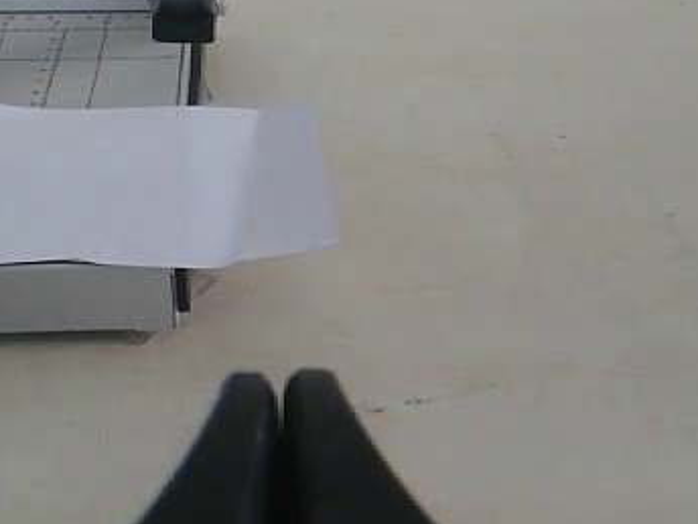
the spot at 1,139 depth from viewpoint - 41.3 cm.
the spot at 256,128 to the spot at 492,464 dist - 17.0 cm.
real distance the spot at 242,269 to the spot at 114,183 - 6.4 cm.
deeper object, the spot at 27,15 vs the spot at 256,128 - The spot at 27,15.
